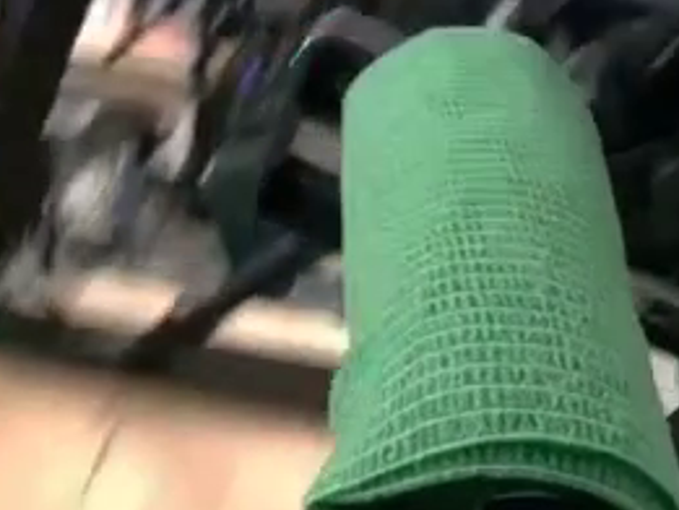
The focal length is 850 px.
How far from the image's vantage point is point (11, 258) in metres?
0.596

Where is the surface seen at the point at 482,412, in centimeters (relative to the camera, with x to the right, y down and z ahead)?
(1.4, 1.6, 8.4)

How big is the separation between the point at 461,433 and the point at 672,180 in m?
0.123

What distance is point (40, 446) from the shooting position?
50.8cm

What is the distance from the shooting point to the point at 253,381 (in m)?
0.611

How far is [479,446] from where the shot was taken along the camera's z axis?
8.1cm

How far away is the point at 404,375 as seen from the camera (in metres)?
0.092

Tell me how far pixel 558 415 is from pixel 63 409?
0.518 meters

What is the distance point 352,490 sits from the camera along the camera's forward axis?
8.2cm

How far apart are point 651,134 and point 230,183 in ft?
0.309

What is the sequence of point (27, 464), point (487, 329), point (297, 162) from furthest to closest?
point (27, 464)
point (297, 162)
point (487, 329)

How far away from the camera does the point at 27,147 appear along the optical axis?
1.792ft

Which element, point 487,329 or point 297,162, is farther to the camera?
point 297,162

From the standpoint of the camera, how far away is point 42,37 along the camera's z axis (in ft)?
1.669

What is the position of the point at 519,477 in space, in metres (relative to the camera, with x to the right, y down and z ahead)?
(0.017, 0.021, 0.080)

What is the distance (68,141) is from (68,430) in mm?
191

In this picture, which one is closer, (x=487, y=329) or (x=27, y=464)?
(x=487, y=329)

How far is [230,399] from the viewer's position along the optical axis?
606 mm

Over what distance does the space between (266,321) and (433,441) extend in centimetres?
62.4

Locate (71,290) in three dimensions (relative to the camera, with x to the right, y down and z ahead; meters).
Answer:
(-0.212, 0.029, 0.669)

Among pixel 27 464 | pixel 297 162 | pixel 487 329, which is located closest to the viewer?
pixel 487 329

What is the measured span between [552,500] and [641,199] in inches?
4.82
